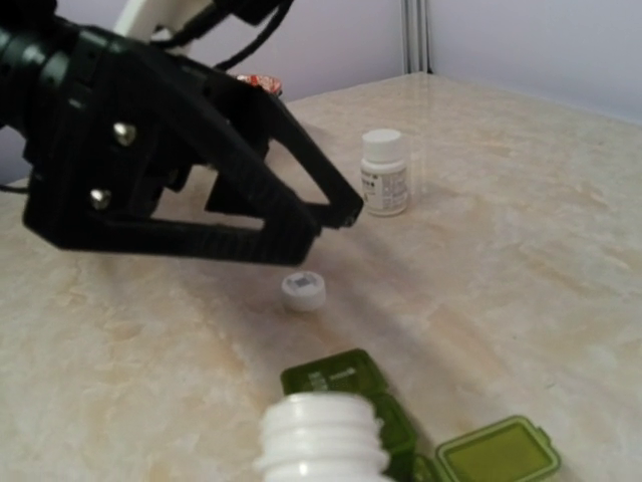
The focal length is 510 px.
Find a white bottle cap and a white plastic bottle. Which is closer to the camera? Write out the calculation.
White bottle cap: pixel (302, 288), depth ≈ 29.3 cm
White plastic bottle: pixel (319, 437), depth ≈ 8.3 cm
Comparison: 8.3 < 29.3
Closer: white plastic bottle
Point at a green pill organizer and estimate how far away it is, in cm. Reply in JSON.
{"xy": [512, 451], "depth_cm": 17.3}
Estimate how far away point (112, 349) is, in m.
0.28
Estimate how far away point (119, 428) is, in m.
0.23
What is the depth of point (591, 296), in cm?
27.2
